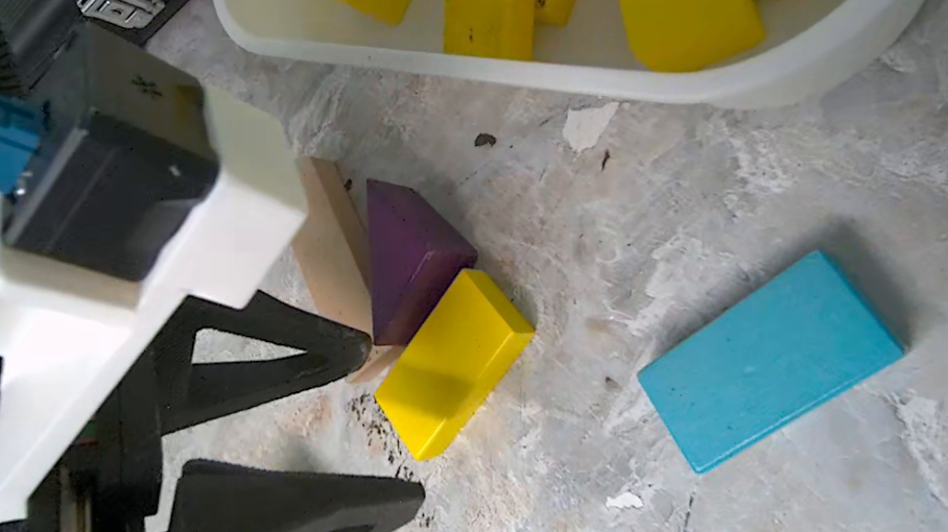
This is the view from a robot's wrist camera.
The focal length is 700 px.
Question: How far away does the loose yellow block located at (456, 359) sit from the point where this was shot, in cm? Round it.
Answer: About 25 cm from the camera.

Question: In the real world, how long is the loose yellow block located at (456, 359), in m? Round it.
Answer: 0.06 m, roughly.

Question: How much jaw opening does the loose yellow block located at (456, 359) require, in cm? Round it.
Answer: Approximately 3 cm.

